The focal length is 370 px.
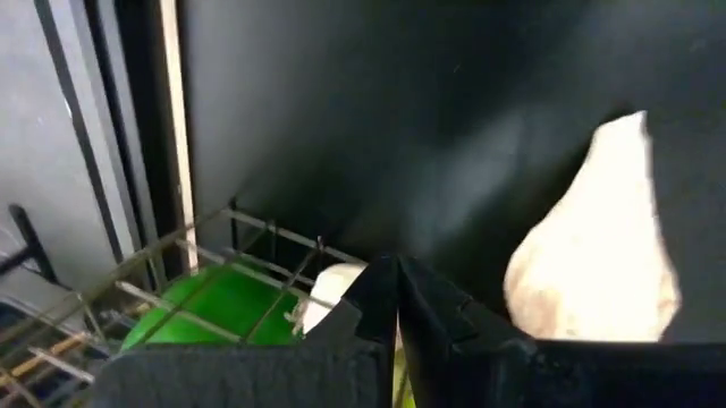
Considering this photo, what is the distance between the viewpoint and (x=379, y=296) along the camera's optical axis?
0.247 feet

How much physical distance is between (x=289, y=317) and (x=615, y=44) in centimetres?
14.0

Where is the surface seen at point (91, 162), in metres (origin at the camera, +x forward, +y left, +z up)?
(0.177, 0.133, 0.022)

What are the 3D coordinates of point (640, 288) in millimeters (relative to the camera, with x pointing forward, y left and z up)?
(91, -69, -20)

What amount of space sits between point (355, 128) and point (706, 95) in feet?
0.303

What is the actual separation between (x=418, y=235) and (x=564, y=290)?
2.21 inches

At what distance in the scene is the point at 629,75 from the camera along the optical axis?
0.089 meters

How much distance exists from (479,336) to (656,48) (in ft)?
0.262

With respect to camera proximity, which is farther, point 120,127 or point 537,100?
point 120,127

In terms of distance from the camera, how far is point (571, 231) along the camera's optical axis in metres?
0.098

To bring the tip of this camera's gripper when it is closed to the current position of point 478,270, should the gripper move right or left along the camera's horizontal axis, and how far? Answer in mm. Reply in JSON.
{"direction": "right", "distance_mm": 33}

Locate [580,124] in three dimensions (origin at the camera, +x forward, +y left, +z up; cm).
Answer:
(9.9, -5.8, 2.3)

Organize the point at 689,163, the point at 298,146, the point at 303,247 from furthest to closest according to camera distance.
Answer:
the point at 303,247
the point at 298,146
the point at 689,163

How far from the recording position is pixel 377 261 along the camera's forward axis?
9.8cm

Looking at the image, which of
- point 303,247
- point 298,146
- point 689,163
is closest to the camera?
point 689,163

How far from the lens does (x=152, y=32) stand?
0.130 metres

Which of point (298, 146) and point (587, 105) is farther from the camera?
point (298, 146)

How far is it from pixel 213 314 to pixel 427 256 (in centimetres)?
8.9

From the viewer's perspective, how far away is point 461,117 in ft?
0.359

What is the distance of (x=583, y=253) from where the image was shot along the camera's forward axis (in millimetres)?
96

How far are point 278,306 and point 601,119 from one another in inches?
5.25

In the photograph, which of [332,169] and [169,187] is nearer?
[332,169]

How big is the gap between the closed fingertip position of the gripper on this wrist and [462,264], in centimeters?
4.3

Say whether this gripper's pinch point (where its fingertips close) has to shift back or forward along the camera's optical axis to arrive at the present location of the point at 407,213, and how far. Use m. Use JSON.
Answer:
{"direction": "forward", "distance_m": 0.028}

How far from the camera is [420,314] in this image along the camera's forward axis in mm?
75

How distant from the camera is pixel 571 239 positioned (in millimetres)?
98

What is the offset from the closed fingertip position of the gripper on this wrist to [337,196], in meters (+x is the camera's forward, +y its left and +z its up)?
(0.035, 0.021, 0.023)
